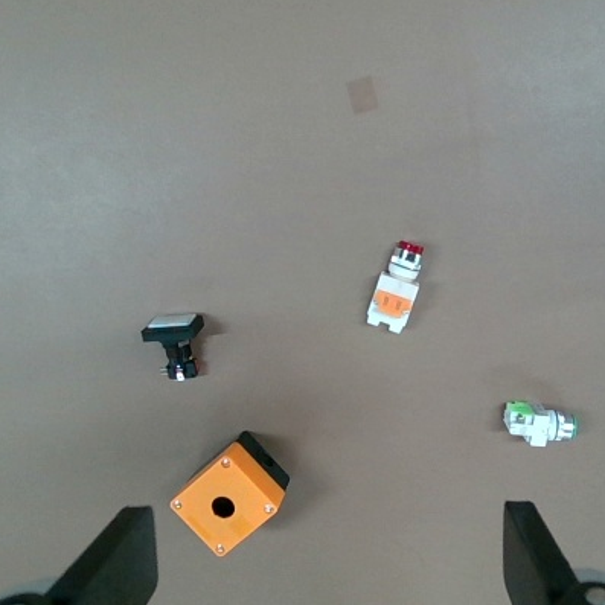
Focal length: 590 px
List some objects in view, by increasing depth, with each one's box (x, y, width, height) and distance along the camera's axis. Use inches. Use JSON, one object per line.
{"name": "white and orange connector", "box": [366, 241, 58, 93], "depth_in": 21.0}
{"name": "orange and black box", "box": [171, 431, 119, 125], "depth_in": 21.3}
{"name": "white and green connector", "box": [503, 401, 76, 46], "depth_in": 21.4}

